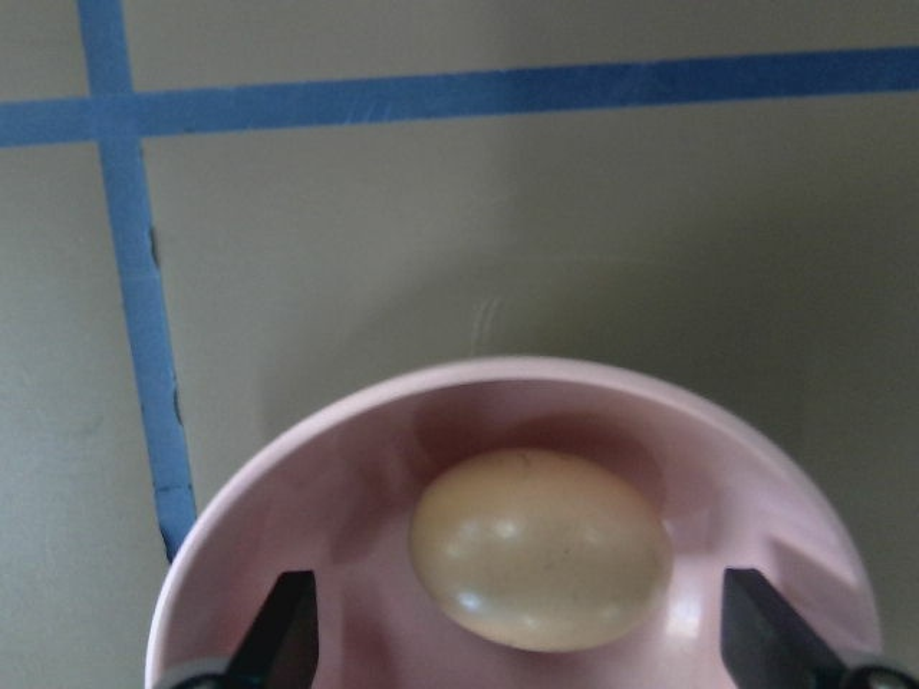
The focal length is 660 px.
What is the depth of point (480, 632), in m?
0.144
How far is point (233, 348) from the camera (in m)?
0.160
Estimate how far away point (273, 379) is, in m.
0.161
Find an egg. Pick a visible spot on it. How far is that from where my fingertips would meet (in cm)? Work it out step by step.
Where the fingertips would meet: at (514, 585), depth ≈ 16.0 cm
Egg: at (537, 549), depth ≈ 13.7 cm
Ahead = object depth - fingertip depth = 13.7 - 16.0 = -2.3 cm
Right of the fingertips ≈ 0.3 cm
Down from the fingertips ≈ -1.6 cm
Total distance = sqrt(ahead^2 + right^2 + down^2) = sqrt((-2.3)^2 + 0.3^2 + (-1.6)^2) = 2.8 cm
